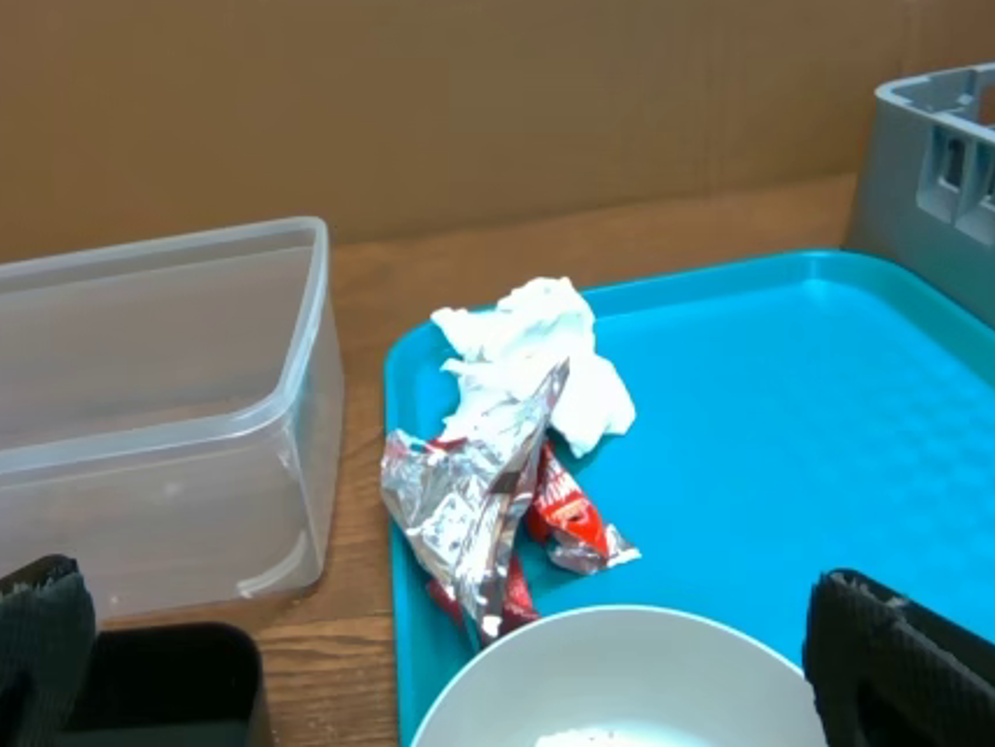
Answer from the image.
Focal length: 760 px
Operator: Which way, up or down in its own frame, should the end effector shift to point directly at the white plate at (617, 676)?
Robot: down
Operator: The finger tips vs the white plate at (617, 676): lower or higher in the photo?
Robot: higher
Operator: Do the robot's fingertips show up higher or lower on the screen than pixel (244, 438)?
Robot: lower
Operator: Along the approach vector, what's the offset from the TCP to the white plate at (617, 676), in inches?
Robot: 3.5
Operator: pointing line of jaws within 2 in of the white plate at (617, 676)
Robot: no
